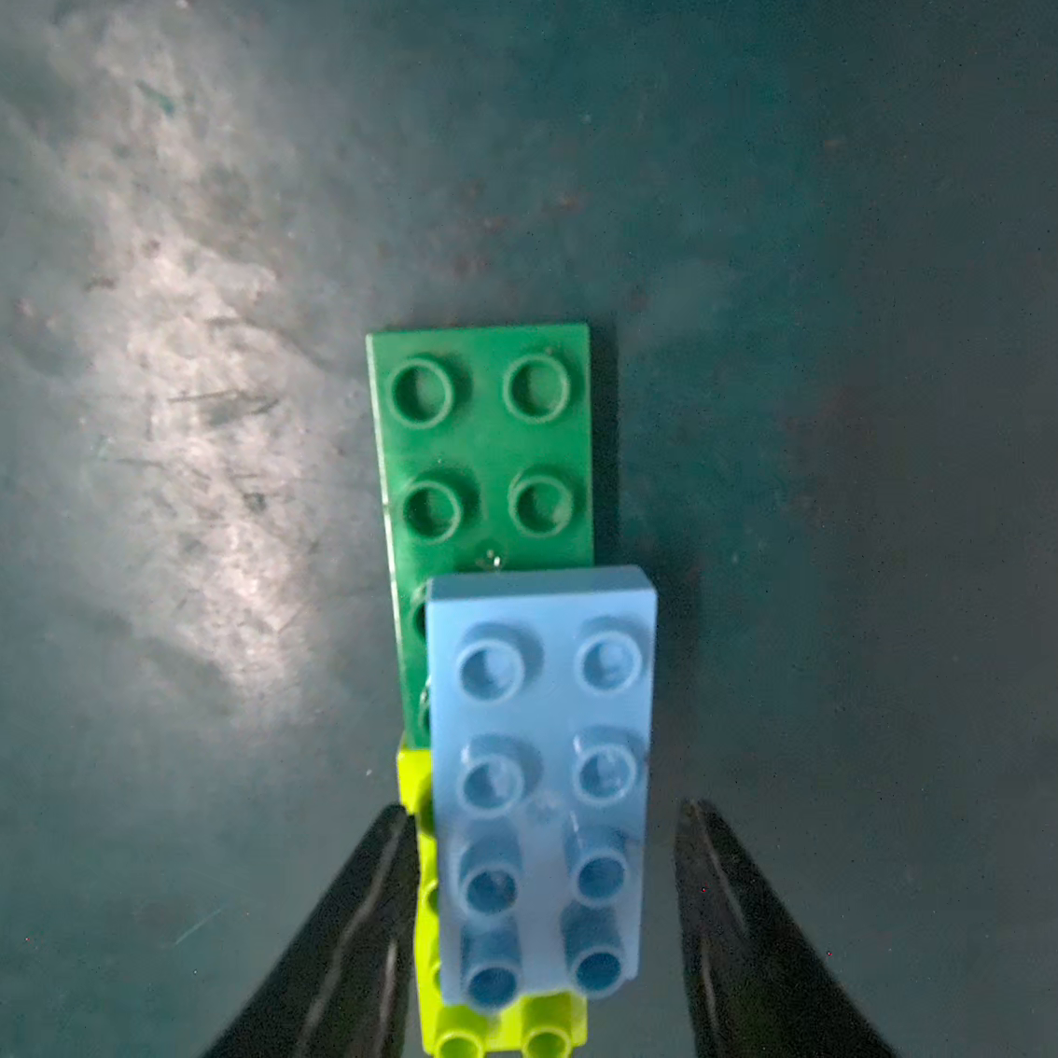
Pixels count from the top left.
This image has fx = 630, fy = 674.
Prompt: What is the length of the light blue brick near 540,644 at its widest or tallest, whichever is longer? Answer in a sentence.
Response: At its longest, the light blue brick near 540,644 measures roughly 6.3 cm.

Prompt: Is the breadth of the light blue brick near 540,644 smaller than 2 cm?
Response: No

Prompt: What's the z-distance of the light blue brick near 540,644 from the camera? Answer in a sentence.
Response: From the look of it, the light blue brick near 540,644 is 8.9 cm from the camera.

